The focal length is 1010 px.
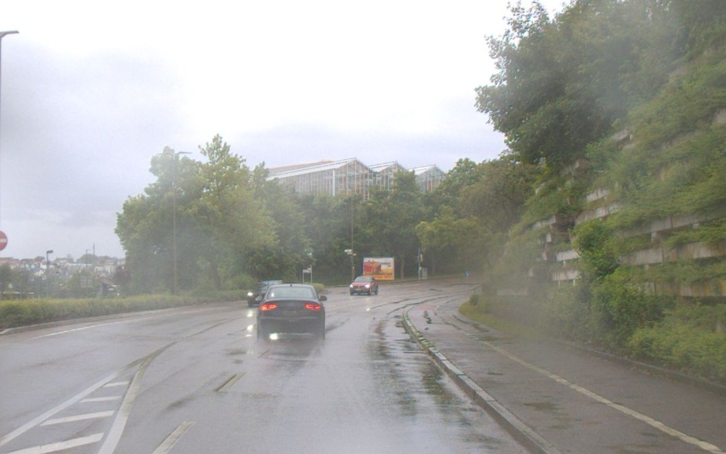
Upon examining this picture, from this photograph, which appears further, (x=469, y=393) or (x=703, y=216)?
(x=703, y=216)

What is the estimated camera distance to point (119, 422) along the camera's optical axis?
9.88 metres

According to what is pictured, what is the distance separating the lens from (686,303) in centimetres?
1638

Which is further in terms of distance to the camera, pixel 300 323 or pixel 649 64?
pixel 649 64

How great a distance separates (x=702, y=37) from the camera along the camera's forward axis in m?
21.3

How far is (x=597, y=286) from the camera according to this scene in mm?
18955

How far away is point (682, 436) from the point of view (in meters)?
8.84

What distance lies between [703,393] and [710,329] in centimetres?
342

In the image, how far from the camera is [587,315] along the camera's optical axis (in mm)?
20068

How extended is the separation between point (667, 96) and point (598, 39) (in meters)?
7.89

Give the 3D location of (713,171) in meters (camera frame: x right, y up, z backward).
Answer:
(5.28, 0.79, -15.64)

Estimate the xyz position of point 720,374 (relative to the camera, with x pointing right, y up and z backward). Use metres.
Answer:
(4.52, -1.79, -13.06)

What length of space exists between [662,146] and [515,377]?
9273 mm

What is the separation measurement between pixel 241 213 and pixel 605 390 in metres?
51.5

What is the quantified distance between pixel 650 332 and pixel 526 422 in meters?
6.87

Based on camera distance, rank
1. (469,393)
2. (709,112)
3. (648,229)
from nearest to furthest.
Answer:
1. (469,393)
2. (709,112)
3. (648,229)

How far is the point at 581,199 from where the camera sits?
3194 centimetres

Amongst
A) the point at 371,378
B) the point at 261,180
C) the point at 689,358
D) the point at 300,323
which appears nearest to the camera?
the point at 689,358

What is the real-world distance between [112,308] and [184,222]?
64.4 ft

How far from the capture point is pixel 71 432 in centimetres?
911

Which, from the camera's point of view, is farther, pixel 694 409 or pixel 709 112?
pixel 709 112

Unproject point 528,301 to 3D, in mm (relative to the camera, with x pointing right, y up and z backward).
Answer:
(5194, -2232, -32251)

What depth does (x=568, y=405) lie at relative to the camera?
36.4 feet
